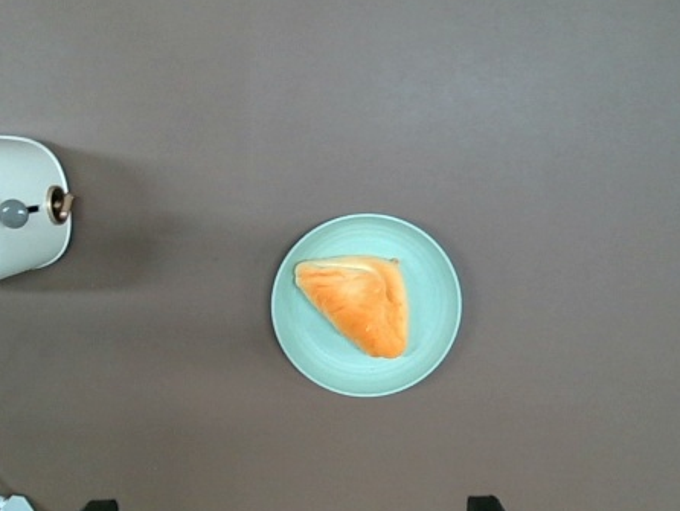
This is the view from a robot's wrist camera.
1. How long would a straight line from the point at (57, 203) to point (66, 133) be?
82 mm
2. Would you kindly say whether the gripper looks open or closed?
The gripper looks open, with its two dark tips apart at the bottom edge.
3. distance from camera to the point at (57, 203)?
580 mm
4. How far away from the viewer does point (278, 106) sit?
603 mm
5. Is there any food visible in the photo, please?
Yes, there is.
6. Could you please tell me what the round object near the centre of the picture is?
A light teal plate
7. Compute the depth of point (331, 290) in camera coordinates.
599 mm
